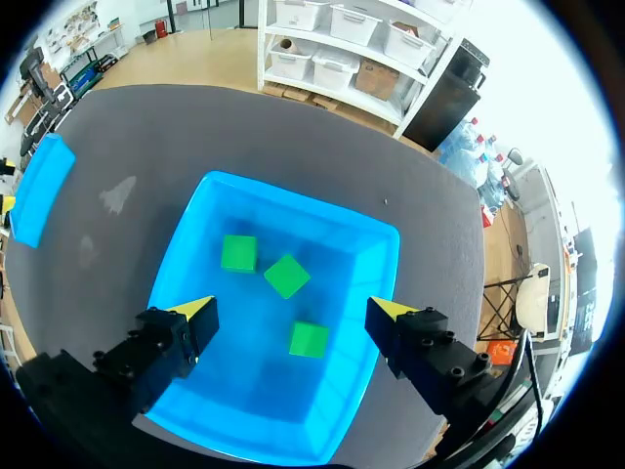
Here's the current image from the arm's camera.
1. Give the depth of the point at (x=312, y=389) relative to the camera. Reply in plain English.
The depth of the point at (x=312, y=389) is 16.1 centimetres.
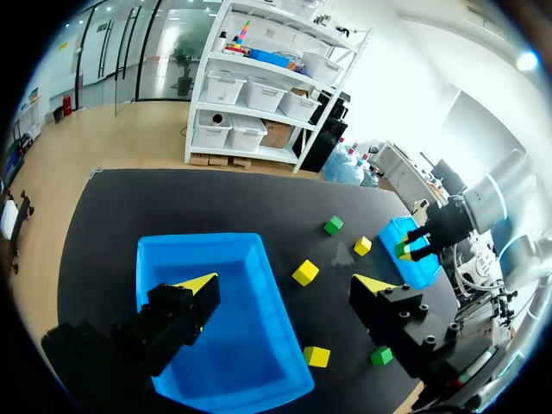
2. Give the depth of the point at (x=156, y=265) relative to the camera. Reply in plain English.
The depth of the point at (x=156, y=265) is 21.4 centimetres.
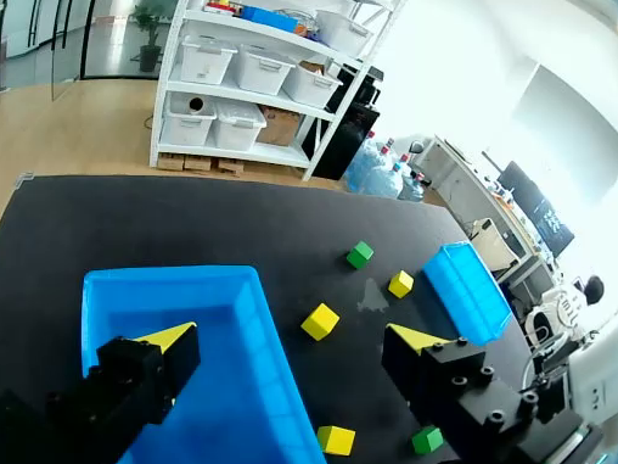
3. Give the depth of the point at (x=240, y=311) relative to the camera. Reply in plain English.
The depth of the point at (x=240, y=311) is 26.9 centimetres.
